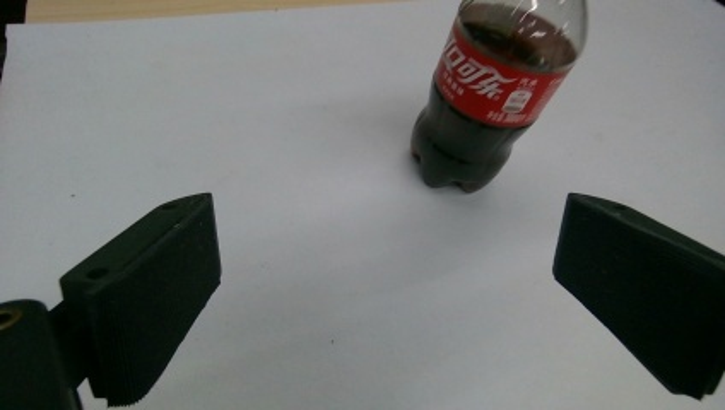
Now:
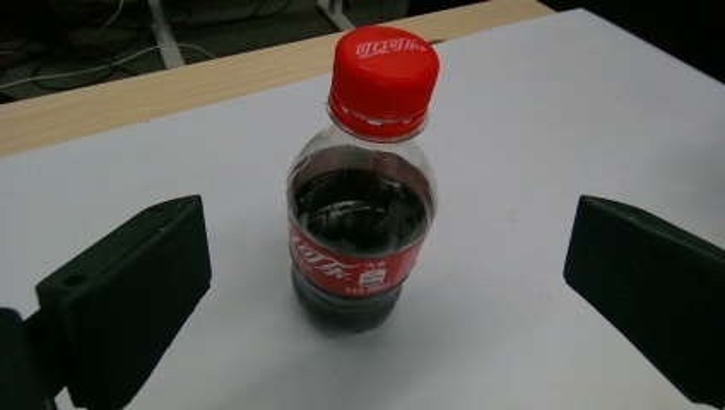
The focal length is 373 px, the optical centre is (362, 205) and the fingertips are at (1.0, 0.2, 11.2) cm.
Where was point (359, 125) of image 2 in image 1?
out of view
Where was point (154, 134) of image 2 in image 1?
[284, 19]
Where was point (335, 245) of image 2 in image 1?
[501, 58]
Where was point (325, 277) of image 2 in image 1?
[475, 99]
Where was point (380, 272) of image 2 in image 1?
[526, 95]
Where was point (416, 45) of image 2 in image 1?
out of view
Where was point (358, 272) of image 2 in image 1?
[510, 90]
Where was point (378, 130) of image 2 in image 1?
out of view
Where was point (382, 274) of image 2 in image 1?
[526, 98]
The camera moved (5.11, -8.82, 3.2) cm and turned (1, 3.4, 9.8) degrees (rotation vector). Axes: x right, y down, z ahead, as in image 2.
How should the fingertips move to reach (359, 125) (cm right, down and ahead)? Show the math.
Same point in image 1: out of view, so can't triangulate
Depth by eye ≈ 12.3 cm
Right of the camera = (x - centre x) × depth / focal length = (359 - 362) × 12.3 / 373 = -0.1 cm
Down from the camera = (y - centre y) × depth / focal length = (125 - 205) × 12.3 / 373 = -2.6 cm
From the fingertips = (right, down, depth) - fingertips = (-0.1, -2.6, 12.3) - (1.0, 0.2, 11.2) = (-1.1, -2.8, 1.1) cm
Would the fingertips close on that exact spot? no
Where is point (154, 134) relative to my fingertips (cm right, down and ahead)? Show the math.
Same point in image 1: (284, 19)
Lens distortion: small
Corrected for the turn = (284, 19) rotated by (-1, -3.4, -9.8) degrees = (231, 42)
Shift in y = 42 - 134 = -92 px
Pixels from centre = 42 - 205 = -163 px
Depth = (focal length × move down - pixels from centre × move ahead) / shift = (373 × (-8.82) - (-163) × 3.2) / (-92) = (-3289.86 - (-521.6)) / (-92) = -2768.26 / (-92) = 30.1 cm
Right of the camera ≈ -17.0 cm
Down from the camera ≈ -5.8 cm
From the fingertips = (right, down, depth) - fingertips = (-17.0, -5.8, 30.1) - (1.0, 0.2, 11.2) = (-18.0, -6.0, 18.9) cm
Would the fingertips close on that exact spot? no
